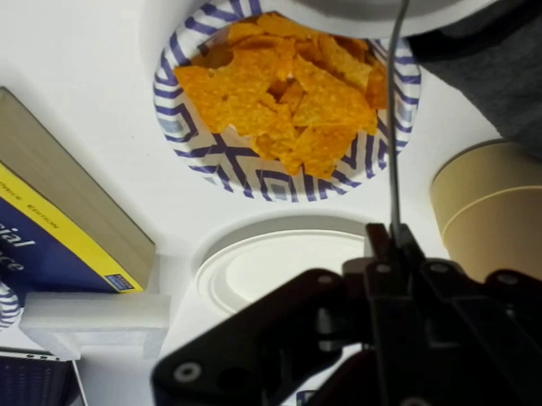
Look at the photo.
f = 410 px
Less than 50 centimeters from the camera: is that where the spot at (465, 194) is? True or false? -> True.
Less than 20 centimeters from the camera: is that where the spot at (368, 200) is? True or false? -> False.
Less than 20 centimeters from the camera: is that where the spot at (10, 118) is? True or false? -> False.
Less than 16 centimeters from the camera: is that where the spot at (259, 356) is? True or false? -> True.
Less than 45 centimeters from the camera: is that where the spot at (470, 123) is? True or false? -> True.
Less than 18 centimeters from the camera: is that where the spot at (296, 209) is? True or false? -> False.
